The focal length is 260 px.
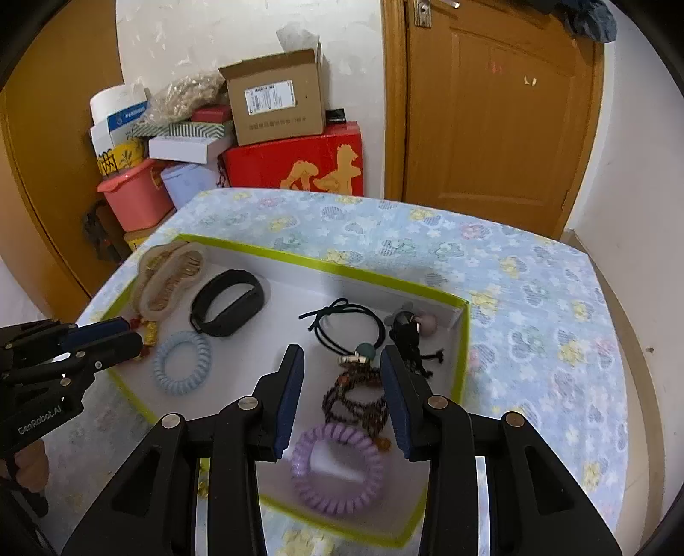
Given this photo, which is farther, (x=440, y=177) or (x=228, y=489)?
(x=440, y=177)

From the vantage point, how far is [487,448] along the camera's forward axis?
0.203 feet

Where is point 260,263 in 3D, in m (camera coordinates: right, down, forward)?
(-0.067, -0.020, 0.217)

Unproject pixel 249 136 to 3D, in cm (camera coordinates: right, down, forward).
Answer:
(-25.1, -41.6, 61.2)

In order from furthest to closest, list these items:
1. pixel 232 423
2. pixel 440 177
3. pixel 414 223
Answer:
pixel 440 177 → pixel 414 223 → pixel 232 423

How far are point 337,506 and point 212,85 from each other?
785 mm

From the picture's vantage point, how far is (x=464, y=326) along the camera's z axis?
15.0cm

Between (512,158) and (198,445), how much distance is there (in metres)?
1.07

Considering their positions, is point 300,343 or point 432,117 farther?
point 432,117

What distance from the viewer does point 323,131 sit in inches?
24.46

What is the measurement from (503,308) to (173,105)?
789mm

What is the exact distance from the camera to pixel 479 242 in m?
0.24

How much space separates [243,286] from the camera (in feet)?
0.73

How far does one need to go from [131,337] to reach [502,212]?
116.0 cm

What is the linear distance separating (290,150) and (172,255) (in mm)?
560

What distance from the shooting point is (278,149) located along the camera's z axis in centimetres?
63.6

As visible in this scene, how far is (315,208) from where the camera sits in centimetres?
30.4

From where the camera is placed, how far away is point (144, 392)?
15.2 cm

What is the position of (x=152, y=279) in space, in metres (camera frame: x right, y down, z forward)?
(-0.161, -0.007, 0.184)

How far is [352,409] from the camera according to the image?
0.14 m

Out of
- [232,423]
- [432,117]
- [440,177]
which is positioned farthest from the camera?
[440,177]

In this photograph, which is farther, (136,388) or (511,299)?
(511,299)

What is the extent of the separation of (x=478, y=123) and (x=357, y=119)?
0.40 m
